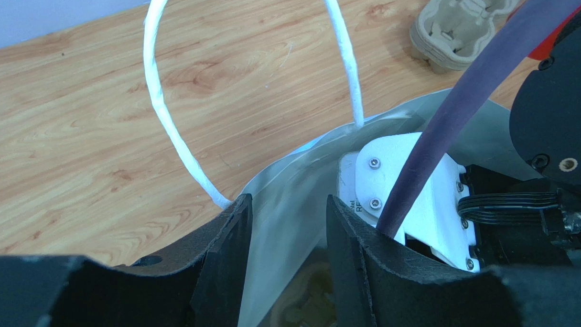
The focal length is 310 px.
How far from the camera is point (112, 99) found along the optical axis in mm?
417

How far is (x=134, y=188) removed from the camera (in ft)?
1.27

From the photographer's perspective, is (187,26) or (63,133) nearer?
(63,133)

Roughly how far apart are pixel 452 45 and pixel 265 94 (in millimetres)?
300

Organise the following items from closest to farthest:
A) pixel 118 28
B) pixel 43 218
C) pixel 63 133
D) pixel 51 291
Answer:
pixel 51 291 → pixel 43 218 → pixel 63 133 → pixel 118 28

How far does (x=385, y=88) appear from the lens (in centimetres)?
47.0

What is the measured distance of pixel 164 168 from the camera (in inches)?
15.67

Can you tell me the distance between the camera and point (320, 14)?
49.7cm

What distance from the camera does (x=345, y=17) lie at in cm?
50.0

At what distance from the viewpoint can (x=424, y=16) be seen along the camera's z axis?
0.43 m

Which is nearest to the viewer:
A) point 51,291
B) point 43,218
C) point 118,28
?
point 51,291

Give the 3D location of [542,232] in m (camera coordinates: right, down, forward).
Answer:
(0.118, 0.032, 0.144)

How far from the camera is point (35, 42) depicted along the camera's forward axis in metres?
0.43

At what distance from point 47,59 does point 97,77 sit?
7.4 centimetres

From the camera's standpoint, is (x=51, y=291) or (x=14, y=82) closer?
(x=51, y=291)

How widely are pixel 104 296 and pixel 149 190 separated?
0.38m

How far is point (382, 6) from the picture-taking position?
0.52 m

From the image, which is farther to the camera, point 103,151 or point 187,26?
point 187,26

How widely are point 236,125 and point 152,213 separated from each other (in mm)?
156

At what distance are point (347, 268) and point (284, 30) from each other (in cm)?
45.7

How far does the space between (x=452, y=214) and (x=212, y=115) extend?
13.41 inches

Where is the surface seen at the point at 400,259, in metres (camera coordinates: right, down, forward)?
(0.027, 0.023, 0.075)

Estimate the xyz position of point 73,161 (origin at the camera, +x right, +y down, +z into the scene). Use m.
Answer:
(-0.274, -0.002, 0.388)
